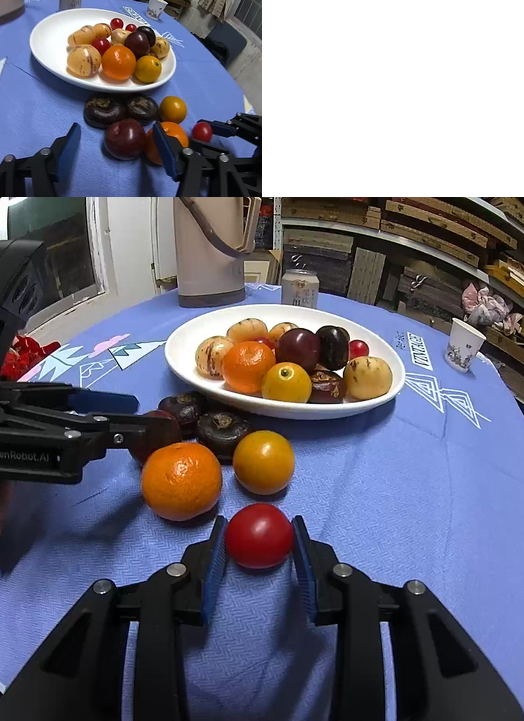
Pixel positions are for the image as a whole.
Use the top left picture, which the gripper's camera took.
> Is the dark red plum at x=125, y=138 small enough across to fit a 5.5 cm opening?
Yep
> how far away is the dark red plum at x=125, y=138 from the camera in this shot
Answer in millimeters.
The depth is 112 mm.
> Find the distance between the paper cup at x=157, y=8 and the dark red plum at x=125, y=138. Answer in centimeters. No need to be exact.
It comes to 47 cm.
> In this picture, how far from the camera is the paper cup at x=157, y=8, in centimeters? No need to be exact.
Around 41 cm.
